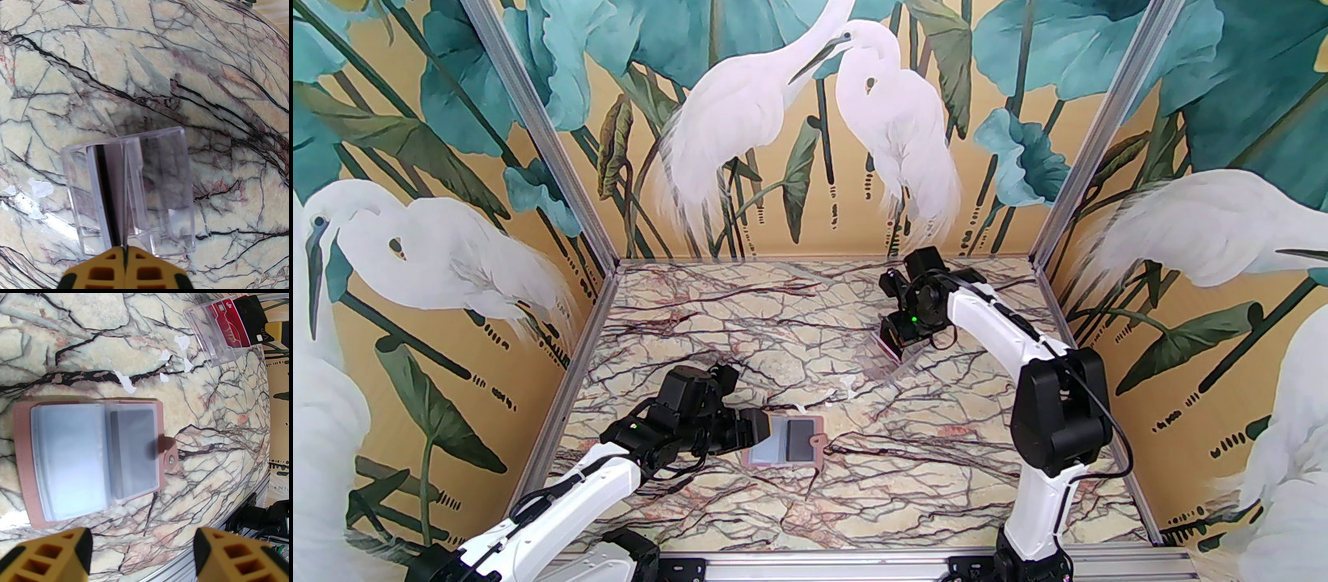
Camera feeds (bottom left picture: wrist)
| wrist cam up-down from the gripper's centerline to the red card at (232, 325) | 13.1 cm up |
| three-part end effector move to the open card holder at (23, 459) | 8.4 cm left; 0.9 cm up; 5.1 cm forward |
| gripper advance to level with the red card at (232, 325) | 25.0 cm |
